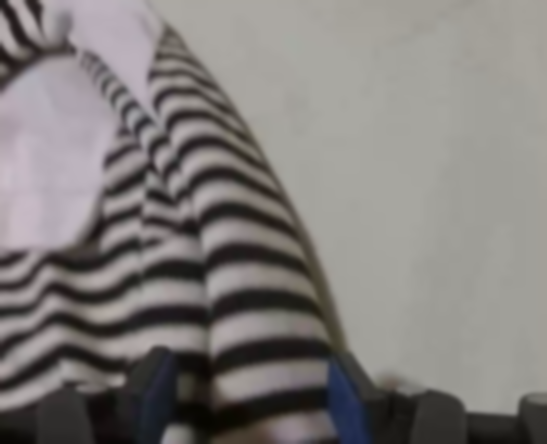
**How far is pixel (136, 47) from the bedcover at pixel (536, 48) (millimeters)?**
174mm

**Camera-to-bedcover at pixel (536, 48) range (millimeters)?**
213mm

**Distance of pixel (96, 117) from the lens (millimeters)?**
258mm

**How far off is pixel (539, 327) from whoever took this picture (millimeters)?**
176mm

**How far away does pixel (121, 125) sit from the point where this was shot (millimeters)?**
252mm

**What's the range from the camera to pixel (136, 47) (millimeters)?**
263mm

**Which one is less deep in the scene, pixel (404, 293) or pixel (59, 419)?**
Pixel (59, 419)

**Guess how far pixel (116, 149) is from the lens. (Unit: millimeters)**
245mm

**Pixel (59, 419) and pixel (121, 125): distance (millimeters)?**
186mm

